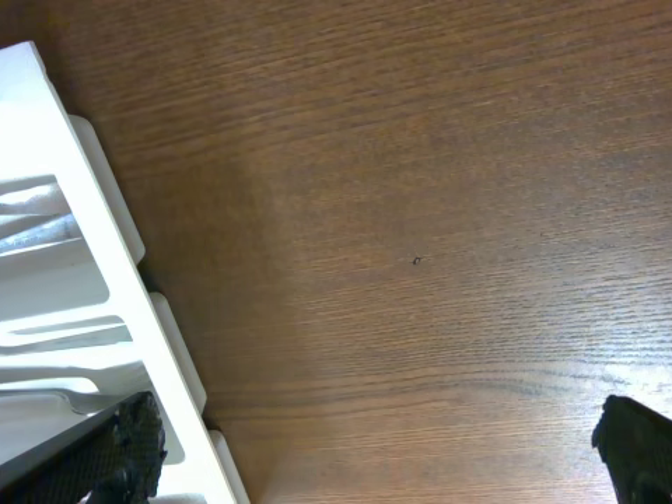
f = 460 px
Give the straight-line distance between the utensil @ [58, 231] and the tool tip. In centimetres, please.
25.2 centimeters
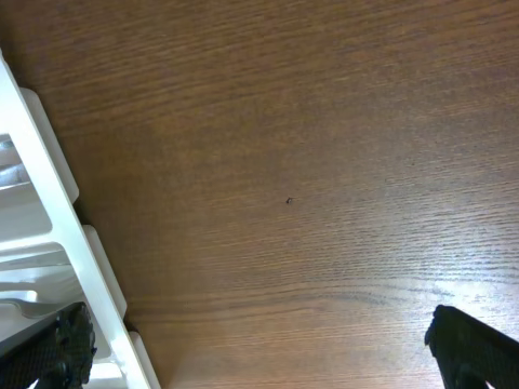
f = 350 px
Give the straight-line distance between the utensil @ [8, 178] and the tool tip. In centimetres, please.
25.5 centimeters
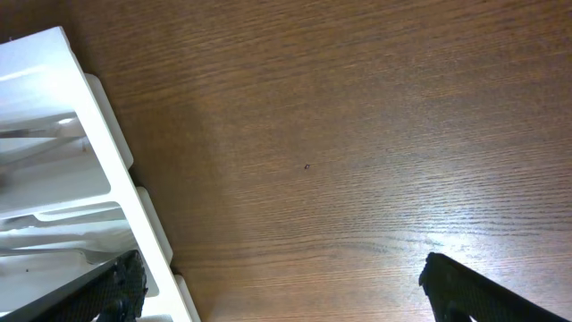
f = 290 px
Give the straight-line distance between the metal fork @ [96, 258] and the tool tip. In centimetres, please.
29.0 centimeters
